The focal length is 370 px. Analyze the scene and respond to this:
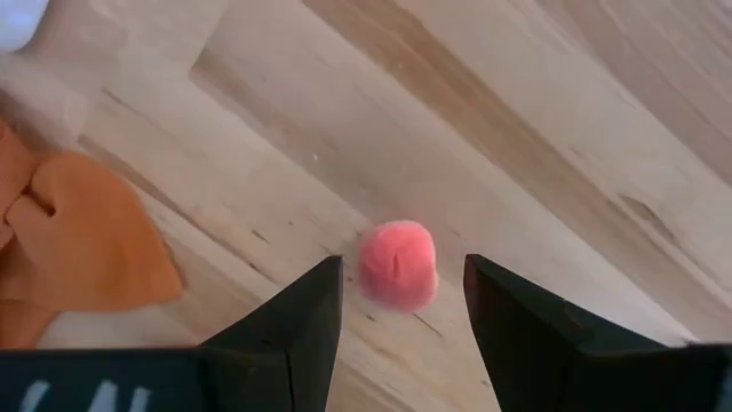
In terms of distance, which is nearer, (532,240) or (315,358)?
(315,358)

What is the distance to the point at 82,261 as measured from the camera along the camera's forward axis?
0.437ft

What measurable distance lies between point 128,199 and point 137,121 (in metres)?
0.030

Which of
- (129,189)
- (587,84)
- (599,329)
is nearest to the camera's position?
(599,329)

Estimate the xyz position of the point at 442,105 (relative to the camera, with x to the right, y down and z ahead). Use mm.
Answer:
(23, -34, 125)

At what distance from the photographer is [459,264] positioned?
0.466 ft

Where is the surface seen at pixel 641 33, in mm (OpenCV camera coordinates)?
(83, -54, 114)

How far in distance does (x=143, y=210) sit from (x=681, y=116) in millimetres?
193

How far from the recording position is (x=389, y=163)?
13.2 cm

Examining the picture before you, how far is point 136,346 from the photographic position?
169mm

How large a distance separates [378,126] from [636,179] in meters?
0.091

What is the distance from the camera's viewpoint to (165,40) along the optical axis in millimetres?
123

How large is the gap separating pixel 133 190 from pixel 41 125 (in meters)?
0.039

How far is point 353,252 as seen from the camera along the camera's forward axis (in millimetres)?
143

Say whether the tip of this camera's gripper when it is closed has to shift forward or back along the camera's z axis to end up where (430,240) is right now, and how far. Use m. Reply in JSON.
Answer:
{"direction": "forward", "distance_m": 0.028}

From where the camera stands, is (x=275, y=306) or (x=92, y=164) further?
(x=92, y=164)

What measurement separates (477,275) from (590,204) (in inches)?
2.63

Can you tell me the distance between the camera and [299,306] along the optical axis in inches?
2.87

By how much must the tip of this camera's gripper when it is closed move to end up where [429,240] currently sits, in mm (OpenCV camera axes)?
(10, -6, 27)

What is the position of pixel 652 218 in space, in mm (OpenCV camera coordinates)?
(100, 4, 132)

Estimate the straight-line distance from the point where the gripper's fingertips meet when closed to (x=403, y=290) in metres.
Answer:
0.031

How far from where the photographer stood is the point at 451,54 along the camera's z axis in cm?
11.9

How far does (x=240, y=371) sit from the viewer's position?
43 mm

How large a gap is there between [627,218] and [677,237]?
0.067ft

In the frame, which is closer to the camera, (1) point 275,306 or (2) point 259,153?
(1) point 275,306

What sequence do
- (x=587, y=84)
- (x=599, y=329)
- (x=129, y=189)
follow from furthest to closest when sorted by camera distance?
(x=129, y=189) > (x=587, y=84) > (x=599, y=329)

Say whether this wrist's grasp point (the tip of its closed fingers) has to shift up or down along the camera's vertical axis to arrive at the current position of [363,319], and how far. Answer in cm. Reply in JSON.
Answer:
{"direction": "down", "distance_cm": 2.8}
